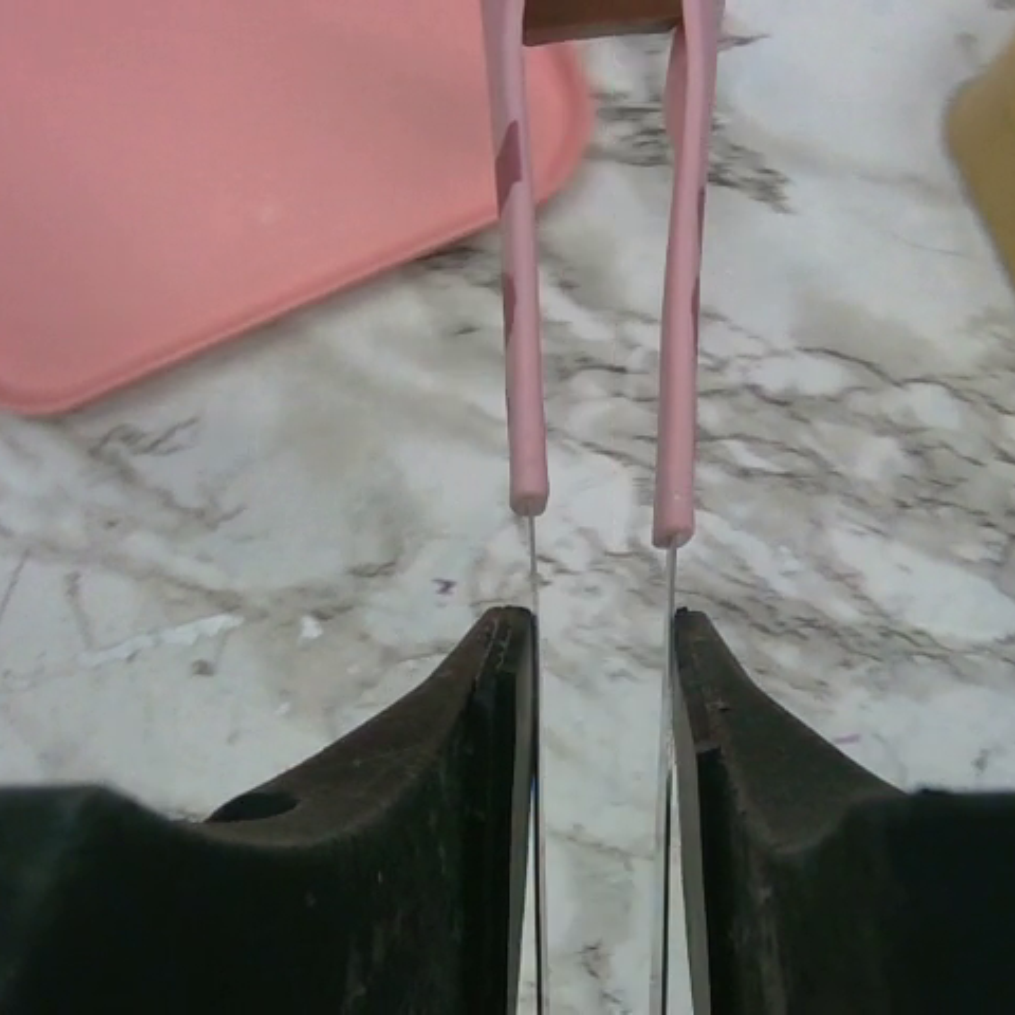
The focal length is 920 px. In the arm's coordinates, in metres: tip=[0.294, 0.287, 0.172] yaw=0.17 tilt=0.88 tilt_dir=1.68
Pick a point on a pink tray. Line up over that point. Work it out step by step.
Pink tray: at (130, 170)
Spot straight below the gripper: (593, 571)
Offset right in the picture ≈ -0.147 m
Offset up in the picture ≈ 0.130 m
Picture right, in the arm's axes = (cos(yaw), sin(yaw)) = (cos(0.17), sin(0.17)) = (0.986, 0.169)
Picture up, in the arm's axes = (-sin(yaw), cos(yaw)) = (-0.169, 0.986)
Move = offset right * picture right + offset up * picture up = -0.147 * (0.986, 0.169) + 0.130 * (-0.169, 0.986) = (-0.167, 0.103) m
New position = tip + move = (0.294, 0.287) + (-0.167, 0.103) = (0.127, 0.390) m
Distance to move = sqrt((-0.167)^2 + 0.103^2) = 0.196 m
Already lined up (within 0.02 m)? 0.196 >= 0.02, so no
